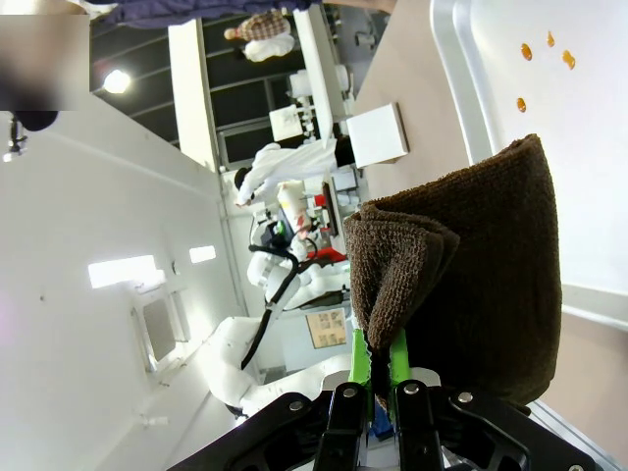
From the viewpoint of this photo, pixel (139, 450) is 2.0 meters away.
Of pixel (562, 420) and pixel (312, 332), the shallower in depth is pixel (562, 420).
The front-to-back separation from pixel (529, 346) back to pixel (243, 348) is 0.9 meters.
